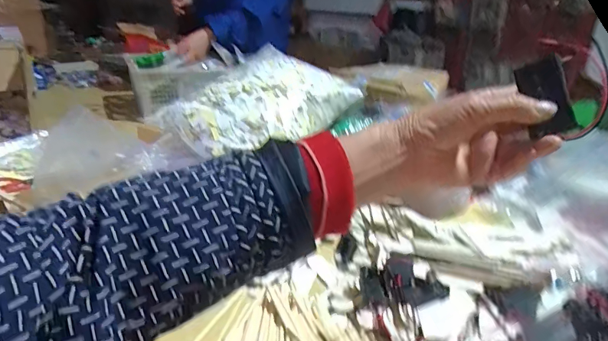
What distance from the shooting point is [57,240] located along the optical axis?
0.246 m

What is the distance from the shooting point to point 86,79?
1.558 metres

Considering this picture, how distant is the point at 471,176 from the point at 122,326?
0.283 metres

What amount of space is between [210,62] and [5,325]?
1.186m

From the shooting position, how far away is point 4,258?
0.710 ft

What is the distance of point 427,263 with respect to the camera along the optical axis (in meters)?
0.570

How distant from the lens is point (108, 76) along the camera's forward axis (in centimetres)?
157.6

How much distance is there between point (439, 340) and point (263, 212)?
25.9 cm

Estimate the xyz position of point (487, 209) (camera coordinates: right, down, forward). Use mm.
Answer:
(347, 75, 813)

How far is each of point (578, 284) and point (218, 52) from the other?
4.022ft

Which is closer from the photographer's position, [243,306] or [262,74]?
[243,306]

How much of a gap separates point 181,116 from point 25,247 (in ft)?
1.755

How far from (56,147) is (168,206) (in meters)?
0.485

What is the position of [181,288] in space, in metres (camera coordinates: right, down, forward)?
(-0.075, 0.072, 0.261)

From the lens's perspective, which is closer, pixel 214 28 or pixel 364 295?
pixel 364 295

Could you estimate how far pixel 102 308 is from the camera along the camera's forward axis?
0.782 ft

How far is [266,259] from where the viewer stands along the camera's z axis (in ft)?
0.987

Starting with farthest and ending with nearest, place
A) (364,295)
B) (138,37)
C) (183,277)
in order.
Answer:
(138,37) > (364,295) > (183,277)

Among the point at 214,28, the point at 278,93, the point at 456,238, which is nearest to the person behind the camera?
the point at 456,238

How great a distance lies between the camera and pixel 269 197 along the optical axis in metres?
0.295

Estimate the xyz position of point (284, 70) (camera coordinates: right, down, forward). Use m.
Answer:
(-0.038, -0.195, 0.840)

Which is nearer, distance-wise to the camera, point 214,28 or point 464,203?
point 464,203

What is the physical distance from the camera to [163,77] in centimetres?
117.7
